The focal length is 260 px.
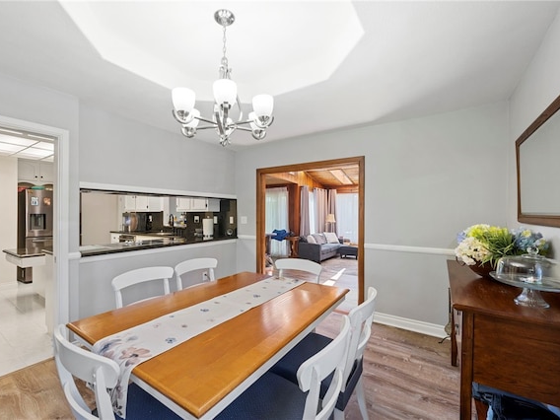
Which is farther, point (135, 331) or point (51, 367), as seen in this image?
point (51, 367)

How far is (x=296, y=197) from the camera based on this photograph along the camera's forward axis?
7.84m

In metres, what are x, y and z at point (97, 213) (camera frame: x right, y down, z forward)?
(-2.87, 0.05, 3.97)

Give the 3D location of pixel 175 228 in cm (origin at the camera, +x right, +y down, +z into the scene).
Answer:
(-174, 30, 423)

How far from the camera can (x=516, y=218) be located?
2.22m

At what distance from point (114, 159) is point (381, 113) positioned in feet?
9.39

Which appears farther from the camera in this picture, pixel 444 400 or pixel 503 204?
pixel 503 204

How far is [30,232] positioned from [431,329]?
635 cm

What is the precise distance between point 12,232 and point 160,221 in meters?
2.55

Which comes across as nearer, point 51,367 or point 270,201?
point 51,367

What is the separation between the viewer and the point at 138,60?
1910 millimetres

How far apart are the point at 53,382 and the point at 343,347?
2.31m

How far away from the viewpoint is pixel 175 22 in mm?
1590

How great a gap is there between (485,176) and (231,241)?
3263 millimetres

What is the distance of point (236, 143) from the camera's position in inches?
149

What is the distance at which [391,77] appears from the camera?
2041 mm

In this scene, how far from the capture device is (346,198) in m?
9.24

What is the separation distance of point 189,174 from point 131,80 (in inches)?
64.7

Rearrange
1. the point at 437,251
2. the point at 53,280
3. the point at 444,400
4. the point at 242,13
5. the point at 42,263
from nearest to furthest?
1. the point at 242,13
2. the point at 444,400
3. the point at 53,280
4. the point at 437,251
5. the point at 42,263

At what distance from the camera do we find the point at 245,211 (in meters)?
4.18

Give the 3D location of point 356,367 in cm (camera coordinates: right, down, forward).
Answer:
(43, 88, 149)

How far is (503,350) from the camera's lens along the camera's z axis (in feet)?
3.67

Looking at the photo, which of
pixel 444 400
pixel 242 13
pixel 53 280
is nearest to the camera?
pixel 242 13
